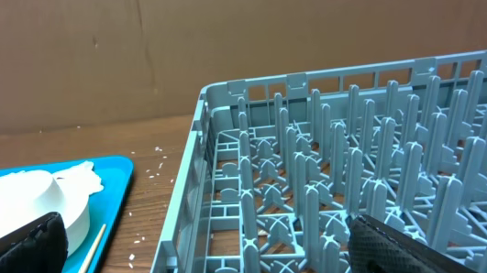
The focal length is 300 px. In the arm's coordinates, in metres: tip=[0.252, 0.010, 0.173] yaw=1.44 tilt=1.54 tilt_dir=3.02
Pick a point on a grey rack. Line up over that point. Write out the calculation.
Grey rack: pixel (334, 134)
Where the gripper would land: below the image
Error right in the image ≈ 0.129 m
Error up in the image ≈ 0.231 m
Image right, in the arm's axes = (cos(yaw), sin(yaw)) = (cos(1.44), sin(1.44)) = (0.130, 0.991)
Image up, in the arm's axes = (-sin(yaw), cos(yaw)) = (-0.991, 0.130)
Move = error right × image right + error up × image up = 0.129 × (0.130, 0.991) + 0.231 × (-0.991, 0.130) = (-0.212, 0.158) m
Target = tip + move = (0.252, 0.010) + (-0.212, 0.158) = (0.040, 0.168) m
Length of the move = √((-0.212)² + 0.158²) = 0.264 m
Lined up before moving (within 0.02 m)? 0.264 ≥ 0.02, so no
